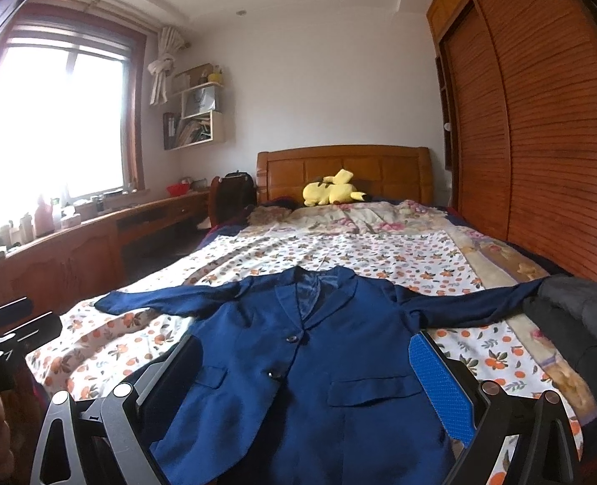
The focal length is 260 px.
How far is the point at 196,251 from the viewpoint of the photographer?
4.118ft

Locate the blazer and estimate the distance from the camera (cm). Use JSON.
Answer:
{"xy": [315, 380], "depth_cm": 33.7}

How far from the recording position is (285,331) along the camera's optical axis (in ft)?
1.56

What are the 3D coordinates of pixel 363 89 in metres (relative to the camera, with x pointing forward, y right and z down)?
(1.897, 0.546, -1.340)

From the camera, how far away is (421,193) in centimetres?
191.3

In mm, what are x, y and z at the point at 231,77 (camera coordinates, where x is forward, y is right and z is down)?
(2061, -662, -1612)

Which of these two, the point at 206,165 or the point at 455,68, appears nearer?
the point at 455,68

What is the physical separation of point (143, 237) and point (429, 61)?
2.73 m

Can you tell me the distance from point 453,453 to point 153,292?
814 mm

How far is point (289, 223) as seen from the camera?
5.429ft

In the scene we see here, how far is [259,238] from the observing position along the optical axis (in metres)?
1.27

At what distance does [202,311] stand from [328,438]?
44.2 centimetres

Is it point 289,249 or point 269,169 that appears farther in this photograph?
point 269,169

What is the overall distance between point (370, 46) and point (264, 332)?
2444mm

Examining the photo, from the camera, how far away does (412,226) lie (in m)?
1.34

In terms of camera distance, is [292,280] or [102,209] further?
[102,209]

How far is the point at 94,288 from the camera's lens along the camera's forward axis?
1.02m

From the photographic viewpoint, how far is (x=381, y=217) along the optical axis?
1586mm

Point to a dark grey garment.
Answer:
(595, 330)
